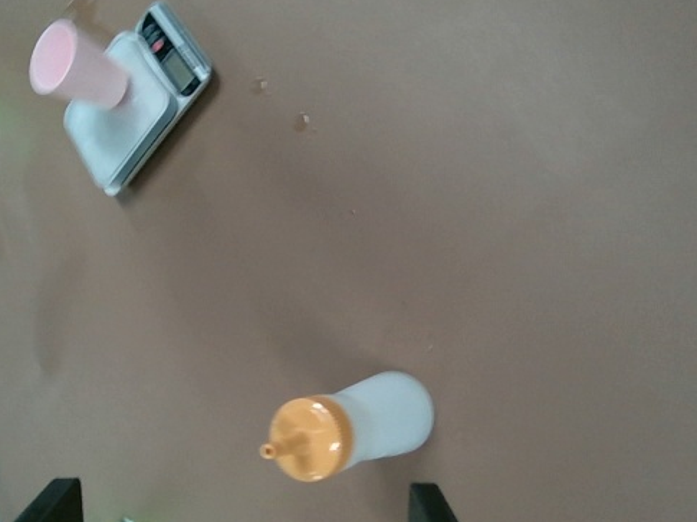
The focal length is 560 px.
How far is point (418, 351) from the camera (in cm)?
47.9
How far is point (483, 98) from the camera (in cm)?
46.3
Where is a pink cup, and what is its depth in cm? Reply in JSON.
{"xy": [71, 66], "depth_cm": 57.5}
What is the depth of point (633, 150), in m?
0.402
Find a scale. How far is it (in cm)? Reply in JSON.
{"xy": [170, 69], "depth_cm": 63.7}
